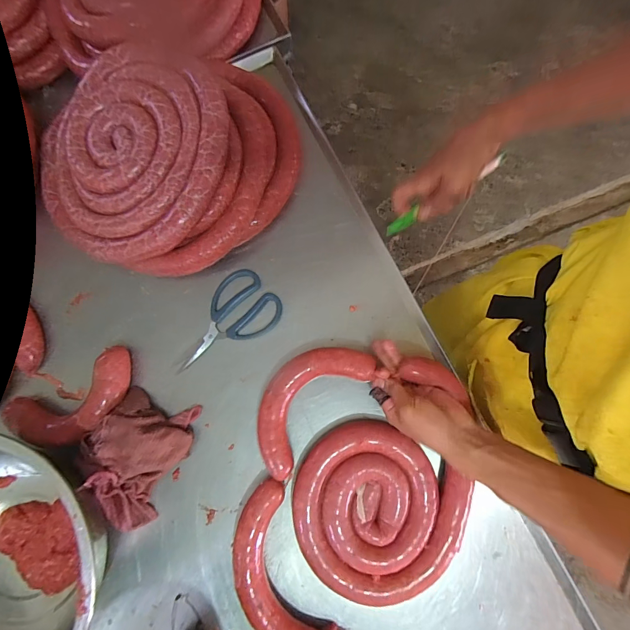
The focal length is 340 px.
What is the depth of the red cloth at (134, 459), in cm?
48.1
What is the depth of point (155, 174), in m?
0.479
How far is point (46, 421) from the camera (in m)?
0.482
